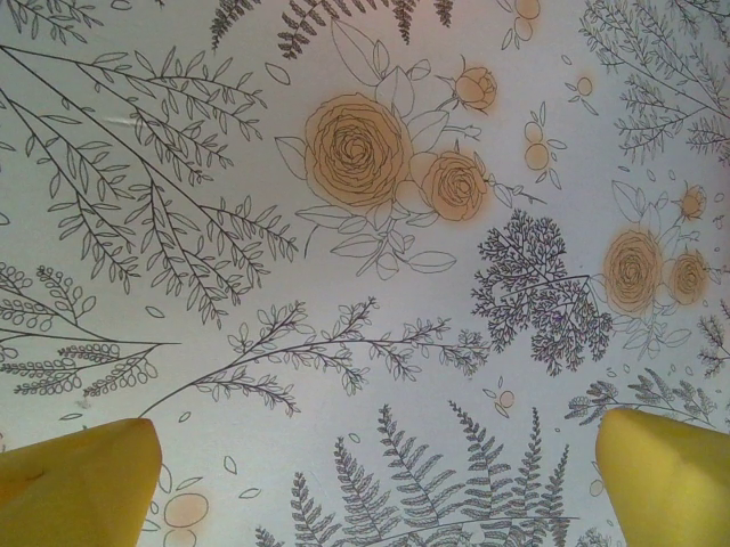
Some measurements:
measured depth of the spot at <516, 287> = 18.4 centimeters
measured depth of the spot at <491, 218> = 17.8 centimeters
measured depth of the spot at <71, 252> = 12.4 centimeters
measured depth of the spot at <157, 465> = 9.5 centimeters
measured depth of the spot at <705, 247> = 23.2 centimeters
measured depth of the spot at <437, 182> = 16.8 centimeters
